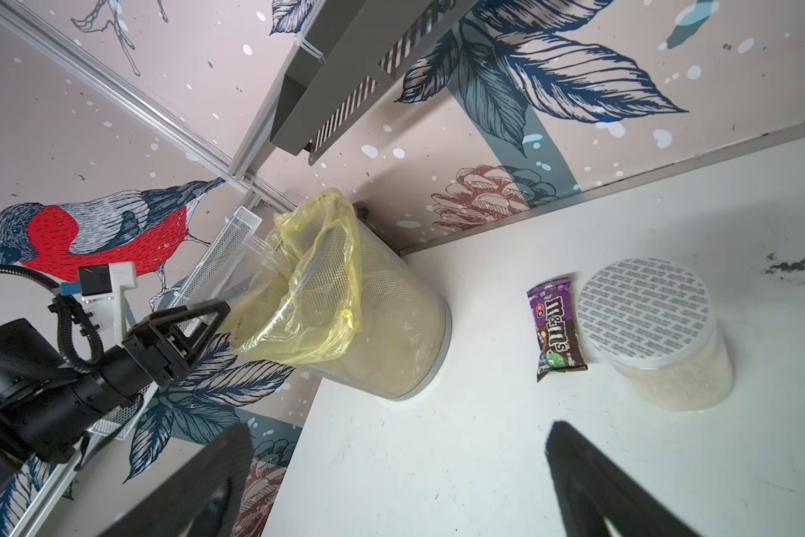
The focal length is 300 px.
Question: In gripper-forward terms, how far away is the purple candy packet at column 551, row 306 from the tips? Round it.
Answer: It's 11 inches.

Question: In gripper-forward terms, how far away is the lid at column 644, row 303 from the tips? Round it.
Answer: It's 5 inches.

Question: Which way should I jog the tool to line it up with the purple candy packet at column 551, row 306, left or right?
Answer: It's right for the purple candy packet at column 551, row 306.

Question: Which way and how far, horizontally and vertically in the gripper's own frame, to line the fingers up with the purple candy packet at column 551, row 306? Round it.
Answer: It's 8 inches to the right and 5 inches down.

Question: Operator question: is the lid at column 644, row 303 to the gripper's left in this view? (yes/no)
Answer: No.

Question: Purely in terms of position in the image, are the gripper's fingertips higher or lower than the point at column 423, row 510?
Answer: In the image, the gripper's fingertips appear higher than the point at column 423, row 510.

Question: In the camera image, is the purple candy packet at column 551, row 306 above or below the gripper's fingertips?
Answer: The purple candy packet at column 551, row 306 appears above the gripper's fingertips in the camera image.

